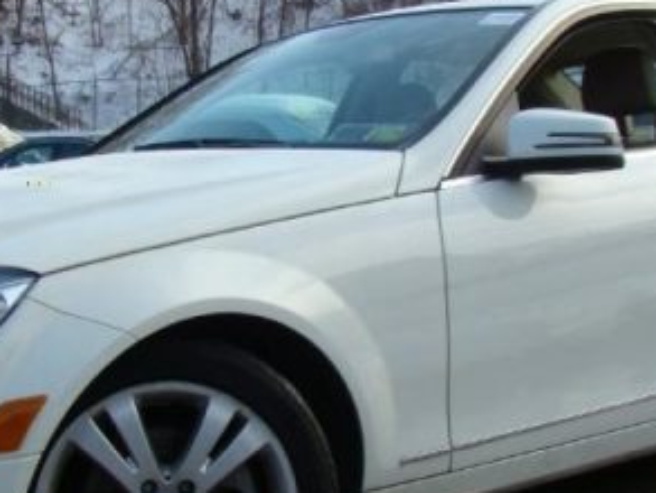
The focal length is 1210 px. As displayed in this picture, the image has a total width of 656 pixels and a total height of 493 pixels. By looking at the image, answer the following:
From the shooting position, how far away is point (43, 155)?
43.3 feet

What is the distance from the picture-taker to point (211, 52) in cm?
4402

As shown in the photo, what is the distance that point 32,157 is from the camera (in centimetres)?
1300

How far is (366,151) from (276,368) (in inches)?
25.7

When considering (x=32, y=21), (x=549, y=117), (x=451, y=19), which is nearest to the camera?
(x=549, y=117)

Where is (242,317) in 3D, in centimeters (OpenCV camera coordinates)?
(-20, 16, 276)

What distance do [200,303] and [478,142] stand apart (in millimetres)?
1006

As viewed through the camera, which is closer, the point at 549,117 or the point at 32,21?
the point at 549,117

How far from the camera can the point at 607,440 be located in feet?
11.3

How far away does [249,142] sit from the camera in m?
3.52

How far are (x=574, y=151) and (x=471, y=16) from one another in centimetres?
80

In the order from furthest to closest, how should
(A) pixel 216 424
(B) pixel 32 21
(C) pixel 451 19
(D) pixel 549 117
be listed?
(B) pixel 32 21 > (C) pixel 451 19 > (D) pixel 549 117 > (A) pixel 216 424

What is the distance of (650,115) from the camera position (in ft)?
12.7

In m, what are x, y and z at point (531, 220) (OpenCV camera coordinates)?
(0.54, -0.07, 3.25)

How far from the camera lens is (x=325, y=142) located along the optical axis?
3351 millimetres

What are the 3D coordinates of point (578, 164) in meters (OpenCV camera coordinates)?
(0.66, -0.22, 3.23)

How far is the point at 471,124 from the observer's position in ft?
10.7

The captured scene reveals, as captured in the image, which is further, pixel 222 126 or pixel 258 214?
pixel 222 126

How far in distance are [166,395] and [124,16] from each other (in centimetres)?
4524

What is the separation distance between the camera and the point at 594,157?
3225 millimetres

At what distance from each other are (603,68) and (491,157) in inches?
33.3

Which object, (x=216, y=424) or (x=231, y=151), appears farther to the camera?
(x=231, y=151)

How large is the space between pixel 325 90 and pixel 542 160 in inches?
31.5
